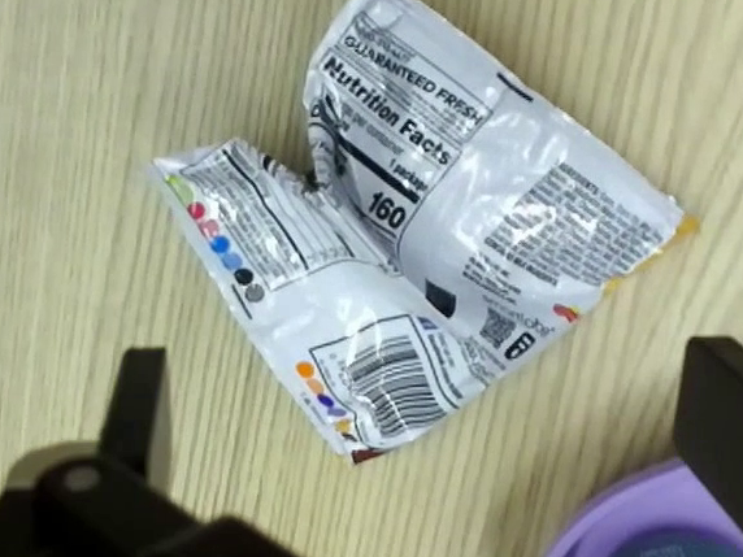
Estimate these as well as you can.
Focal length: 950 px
The crumpled silver chip bag width?
about 11.0 cm
i need the depth for the crumpled silver chip bag
about 26.9 cm
